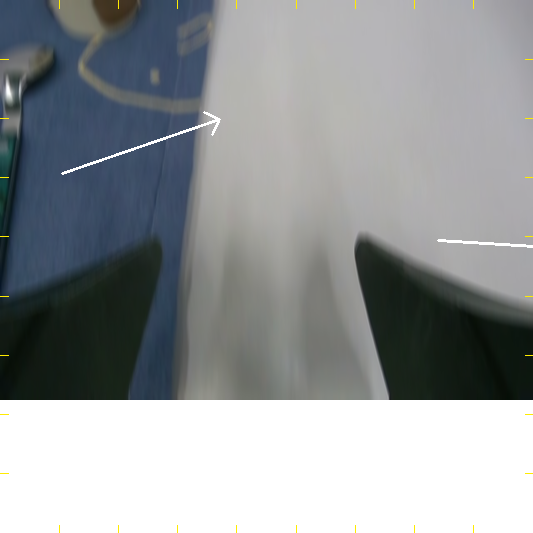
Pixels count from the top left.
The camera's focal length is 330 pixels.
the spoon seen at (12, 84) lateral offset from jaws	Left: 17.3 centimeters
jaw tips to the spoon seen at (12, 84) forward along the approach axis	12.8 centimeters
